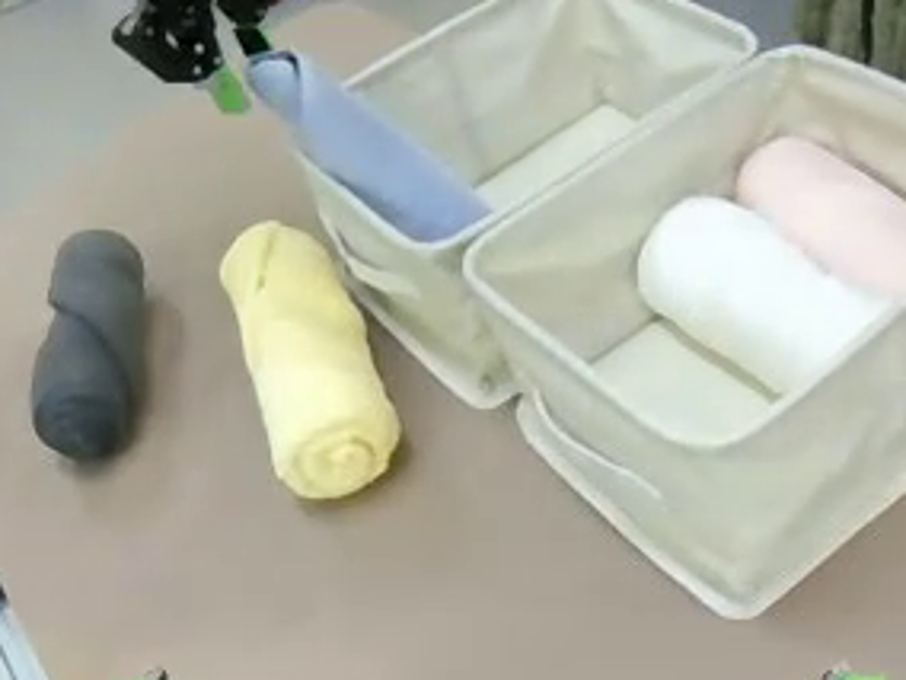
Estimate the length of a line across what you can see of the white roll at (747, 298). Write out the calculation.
Physical size ≈ 8.0 cm
Edge pixels: (713, 349), (787, 242)
Size in pixels = √((787 − 713)² + (349 − 242)²) = 130 px
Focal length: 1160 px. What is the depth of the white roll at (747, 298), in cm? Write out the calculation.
Distance from the camera = focal length × physical size / size in pixels = 1160 × 8.0 / 130 = 71.4 cm
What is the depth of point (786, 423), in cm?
51.7
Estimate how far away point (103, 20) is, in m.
3.636
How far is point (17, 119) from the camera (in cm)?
330.5
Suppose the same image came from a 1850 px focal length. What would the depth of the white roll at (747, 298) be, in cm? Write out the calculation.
Distance from the camera = focal length × physical size / size in pixels = 1850 × 8.0 / 130 = 113.8 cm
